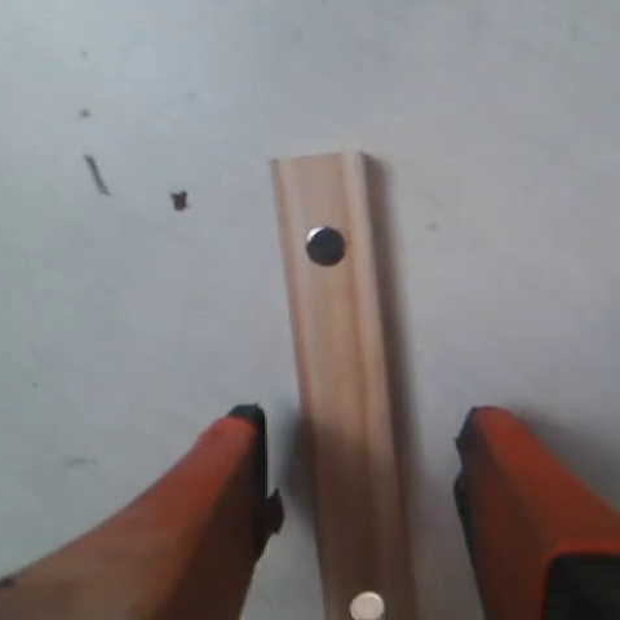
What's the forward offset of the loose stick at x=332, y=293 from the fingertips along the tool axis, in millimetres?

6 millimetres

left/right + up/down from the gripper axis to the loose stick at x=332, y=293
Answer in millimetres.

left 6 millimetres and up 30 millimetres

